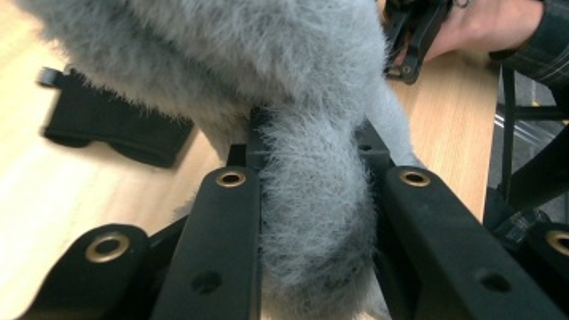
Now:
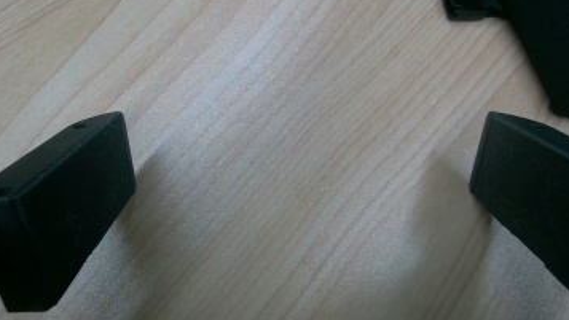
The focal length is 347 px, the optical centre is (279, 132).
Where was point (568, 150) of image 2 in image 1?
on the gripper
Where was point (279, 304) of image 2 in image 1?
out of view
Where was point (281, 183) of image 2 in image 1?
out of view
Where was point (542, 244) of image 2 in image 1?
on the gripper
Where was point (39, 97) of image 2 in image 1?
out of view
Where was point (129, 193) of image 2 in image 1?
out of view
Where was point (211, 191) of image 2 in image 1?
out of view
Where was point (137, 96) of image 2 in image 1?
out of view
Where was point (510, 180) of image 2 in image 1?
on the gripper
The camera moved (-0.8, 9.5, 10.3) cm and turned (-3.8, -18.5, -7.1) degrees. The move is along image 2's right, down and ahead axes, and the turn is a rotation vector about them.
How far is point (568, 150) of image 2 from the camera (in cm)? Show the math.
In image 1: it moves with the camera, so can't triangulate
Depth by eye ≈ 6.3 cm
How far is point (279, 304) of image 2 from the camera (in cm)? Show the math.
In image 1: out of view, so can't triangulate
Depth by eye ≈ 8.4 cm
